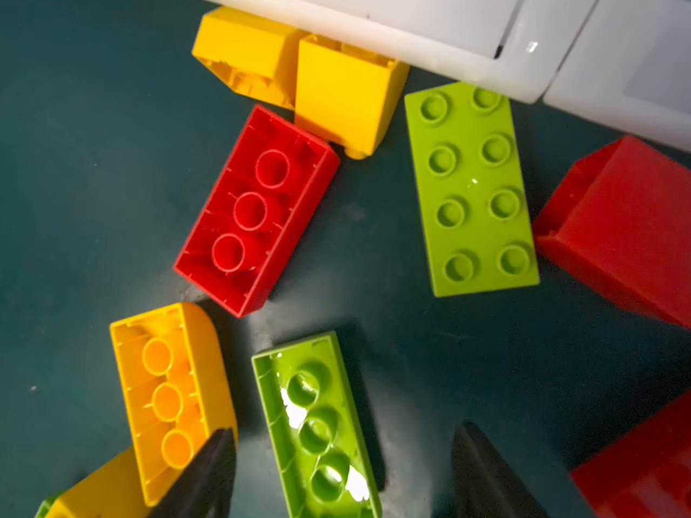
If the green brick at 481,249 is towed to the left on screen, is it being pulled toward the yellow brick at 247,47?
yes
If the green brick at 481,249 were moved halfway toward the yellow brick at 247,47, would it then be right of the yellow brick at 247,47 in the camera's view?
yes
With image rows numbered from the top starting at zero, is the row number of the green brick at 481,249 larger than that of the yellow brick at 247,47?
yes
